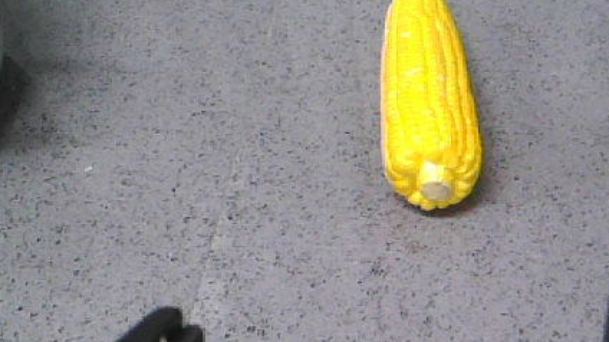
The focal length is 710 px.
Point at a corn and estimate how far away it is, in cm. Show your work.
Pixel: (431, 95)
Edges: (381, 93), (471, 93)
Span in the image = 471 − 381 = 90 px
Physical span ≈ 4.7 cm
Distance from the camera = focal length × physical span / span in the image = 710 × 4.7 / 90 = 37.1 cm
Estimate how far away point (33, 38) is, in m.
0.474
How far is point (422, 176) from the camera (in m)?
0.337
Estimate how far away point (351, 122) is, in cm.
41.1
